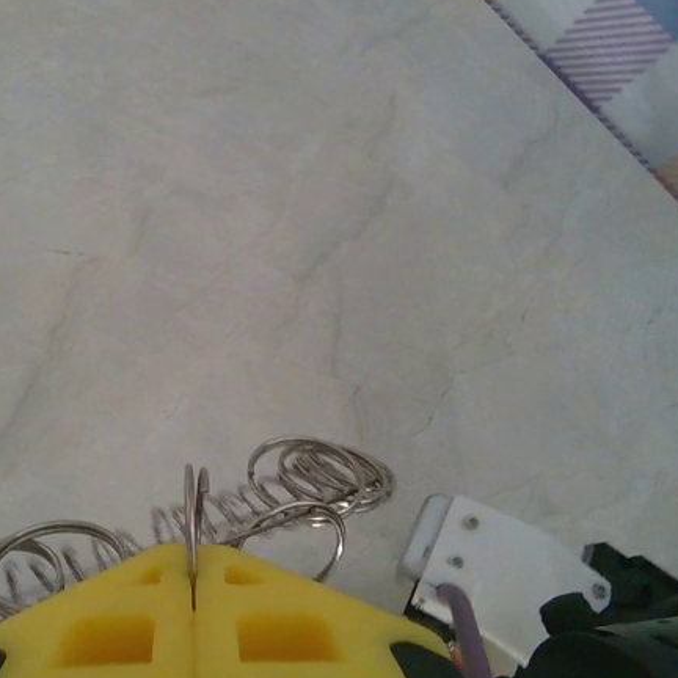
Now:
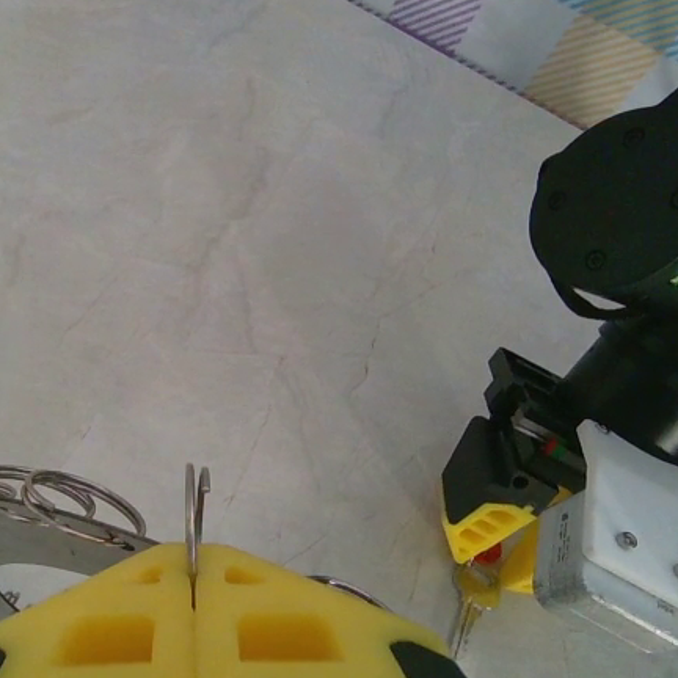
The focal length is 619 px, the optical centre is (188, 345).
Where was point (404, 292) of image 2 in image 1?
[484, 353]
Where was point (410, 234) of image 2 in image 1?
[505, 295]
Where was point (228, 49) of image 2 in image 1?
[381, 55]
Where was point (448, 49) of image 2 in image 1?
[594, 104]
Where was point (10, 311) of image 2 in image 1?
[127, 279]
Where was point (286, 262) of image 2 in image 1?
[384, 295]
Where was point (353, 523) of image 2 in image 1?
[383, 558]
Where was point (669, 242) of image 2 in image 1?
moved
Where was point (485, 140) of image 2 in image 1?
[604, 214]
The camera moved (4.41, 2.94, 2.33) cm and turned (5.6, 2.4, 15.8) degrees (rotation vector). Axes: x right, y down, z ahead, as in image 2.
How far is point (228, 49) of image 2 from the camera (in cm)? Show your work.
Match in image 1: (381, 55)
Lens distortion: small
Corrected for the turn = (381, 55) rotated by (-5.6, -2.4, -15.8) degrees = (272, 92)
Disparity in x = 272 - 228 = 44 px
Pixels from centre = 272 - 188 = 84 px
Depth = (focal length * move right - pixels from centre * move ahead) / disparity = (619 * 4.41 - 84 * 2.33) / 44 = (2729.79 - 195.72) / 44 = 2534.07 / 44 = 57.6 cm
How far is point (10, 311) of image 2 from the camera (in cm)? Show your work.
Match in image 1: (127, 279)
Lens distortion: small
Corrected for the turn = (127, 279) rotated by (-5.6, -2.4, -15.8) degrees = (94, 361)
Disparity in x = 94 - 10 = 84 px
Pixels from centre = 94 - 188 = -94 px
Depth = (focal length * move right - pixels from centre * move ahead) / disparity = (619 * 4.41 - (-94) * 2.33) / 84 = (2729.79 - (-219.02)) / 84 = 2948.81 / 84 = 35.1 cm
